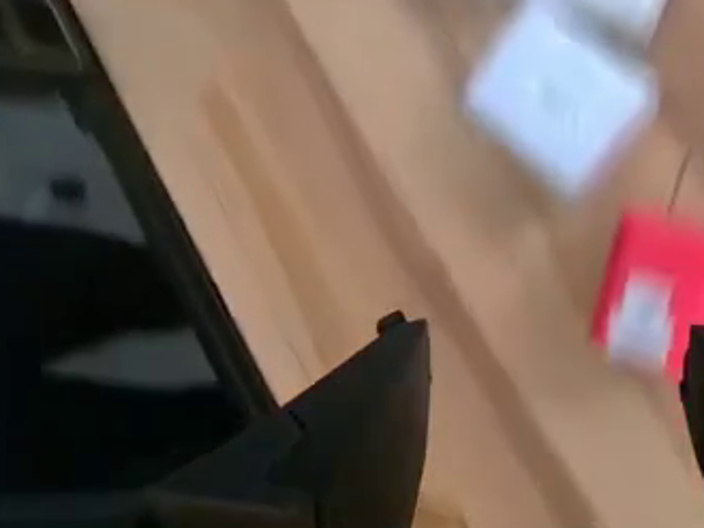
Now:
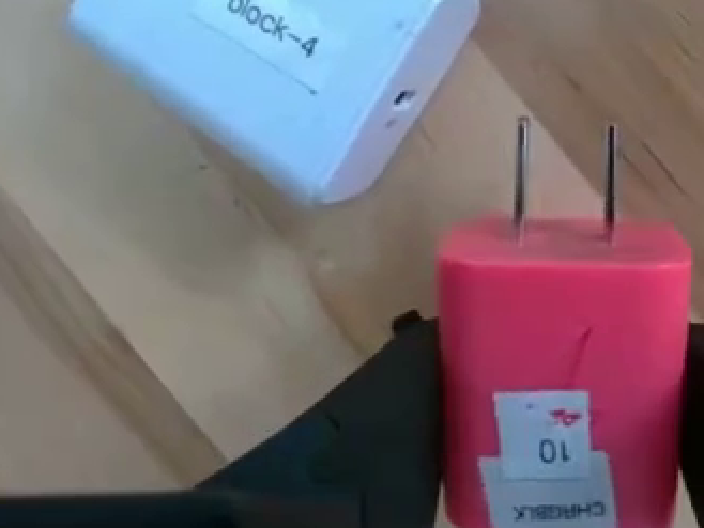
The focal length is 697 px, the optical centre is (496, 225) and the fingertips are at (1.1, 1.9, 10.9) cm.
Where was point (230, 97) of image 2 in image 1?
[539, 138]
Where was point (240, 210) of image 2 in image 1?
[520, 204]
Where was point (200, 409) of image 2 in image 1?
[478, 308]
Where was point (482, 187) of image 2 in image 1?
[657, 186]
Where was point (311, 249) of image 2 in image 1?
[556, 224]
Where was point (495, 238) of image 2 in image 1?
[656, 214]
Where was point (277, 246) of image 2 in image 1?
[537, 222]
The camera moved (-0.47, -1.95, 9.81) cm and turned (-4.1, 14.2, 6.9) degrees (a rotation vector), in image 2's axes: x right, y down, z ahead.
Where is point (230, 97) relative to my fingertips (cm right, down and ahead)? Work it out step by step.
Same point in image 1: (539, 138)
Lens distortion: small
Corrected for the turn = (539, 138) rotated by (4.1, -14.2, -6.9) degrees = (350, 91)
Disparity in x = 350 - 230 = 120 px
Pixels from centre = 350 - 496 = -146 px
Depth = (focal length × move right - pixels from centre × move ahead) / disparity = (697 × (-0.47) - (-146) × 9.81) / 120 = (-327.59 - (-1432.26)) / 120 = 1104.67 / 120 = 9.2 cm
Right of the camera = (x - centre x) × depth / focal length = (230 - 496) × 9.2 / 697 = -3.5 cm
Down from the camera = (y - centre y) × depth / focal length = (97 - 225) × 9.2 / 697 = -1.7 cm
From the fingertips = (right, down, depth) - fingertips = (-3.5, -1.7, 9.2) - (1.1, 1.9, 10.9) = (-4.6, -3.6, -1.7) cm
Between the fingers? no
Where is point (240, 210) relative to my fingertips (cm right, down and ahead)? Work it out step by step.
Same point in image 1: (520, 204)
Lens distortion: small
Corrected for the turn = (520, 204) rotated by (4.1, -14.2, -6.9) degrees = (339, 161)
Disparity in x = 339 - 240 = 99 px
Pixels from centre = 339 - 496 = -157 px
Depth = (focal length × move right - pixels from centre × move ahead) / disparity = (697 × (-0.47) - (-157) × 9.81) / 99 = (-327.59 - (-1540.17)) / 99 = 1212.58 / 99 = 12.2 cm
Right of the camera = (x - centre x) × depth / focal length = (240 - 496) × 12.2 / 697 = -4.5 cm
Down from the camera = (y - centre y) × depth / focal length = (210 - 225) × 12.2 / 697 = -0.3 cm
From the fingertips = (right, down, depth) - fingertips = (-4.5, -0.3, 12.2) - (1.1, 1.9, 10.9) = (-5.6, -2.2, 1.3) cm
Between the fingers? no
